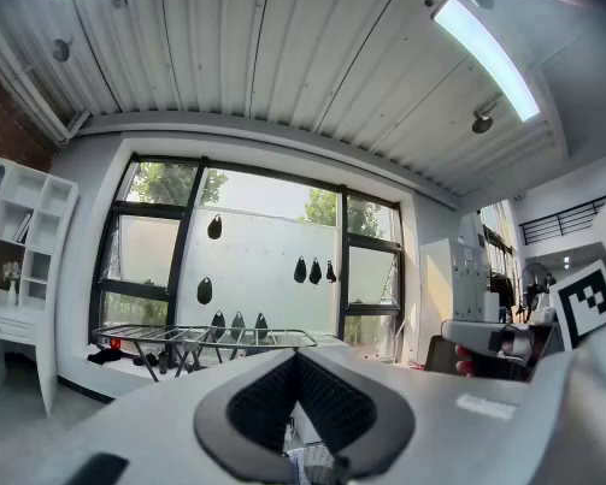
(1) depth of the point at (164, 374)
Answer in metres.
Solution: 1.03 metres
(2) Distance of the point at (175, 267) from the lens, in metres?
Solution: 1.42 metres
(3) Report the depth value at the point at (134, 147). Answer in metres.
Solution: 1.43 metres
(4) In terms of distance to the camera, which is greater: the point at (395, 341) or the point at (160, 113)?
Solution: the point at (395, 341)
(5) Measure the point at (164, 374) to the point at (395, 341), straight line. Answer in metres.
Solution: 2.49 metres
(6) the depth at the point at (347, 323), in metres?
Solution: 1.97 metres
